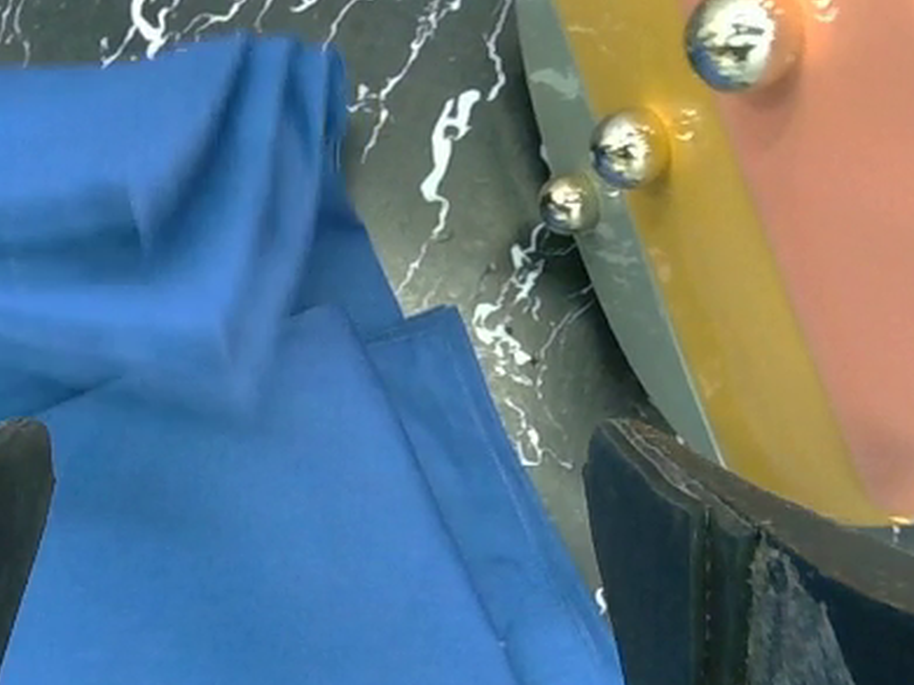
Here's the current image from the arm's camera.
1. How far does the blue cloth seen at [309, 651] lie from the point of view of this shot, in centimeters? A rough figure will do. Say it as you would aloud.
Thirty-one centimetres.
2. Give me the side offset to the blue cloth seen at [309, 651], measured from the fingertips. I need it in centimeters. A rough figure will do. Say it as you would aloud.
One centimetre left.
